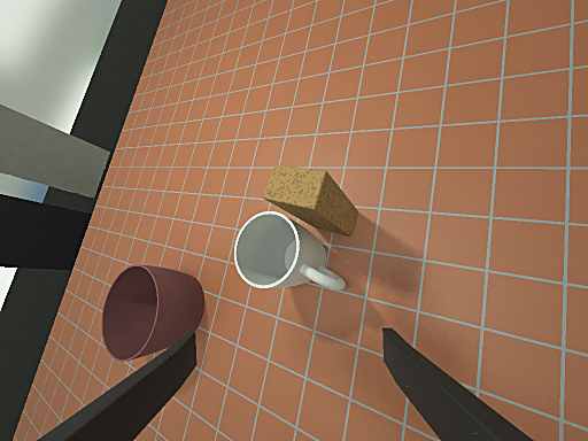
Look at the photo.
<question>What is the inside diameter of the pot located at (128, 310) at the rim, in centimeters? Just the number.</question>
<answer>11.7</answer>
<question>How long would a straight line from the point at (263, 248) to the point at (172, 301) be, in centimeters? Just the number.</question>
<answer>14.5</answer>
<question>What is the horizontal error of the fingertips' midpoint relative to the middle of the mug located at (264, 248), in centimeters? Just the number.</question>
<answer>9.2</answer>
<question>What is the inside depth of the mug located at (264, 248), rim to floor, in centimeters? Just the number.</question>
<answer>9.3</answer>
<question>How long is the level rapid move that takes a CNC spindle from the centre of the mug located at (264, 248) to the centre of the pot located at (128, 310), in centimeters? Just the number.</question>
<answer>23.1</answer>
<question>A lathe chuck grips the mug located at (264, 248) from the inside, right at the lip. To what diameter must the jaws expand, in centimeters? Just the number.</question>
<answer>7.0</answer>
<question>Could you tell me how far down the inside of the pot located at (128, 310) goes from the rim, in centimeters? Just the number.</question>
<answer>8.1</answer>
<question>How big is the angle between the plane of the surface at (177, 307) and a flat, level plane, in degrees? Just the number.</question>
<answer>86</answer>
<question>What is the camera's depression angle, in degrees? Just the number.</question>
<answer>60</answer>
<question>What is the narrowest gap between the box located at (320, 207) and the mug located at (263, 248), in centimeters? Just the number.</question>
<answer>0.5</answer>
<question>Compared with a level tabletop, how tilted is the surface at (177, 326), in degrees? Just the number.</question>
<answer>84</answer>
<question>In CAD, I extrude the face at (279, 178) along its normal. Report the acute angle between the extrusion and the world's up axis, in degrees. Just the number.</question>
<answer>0</answer>
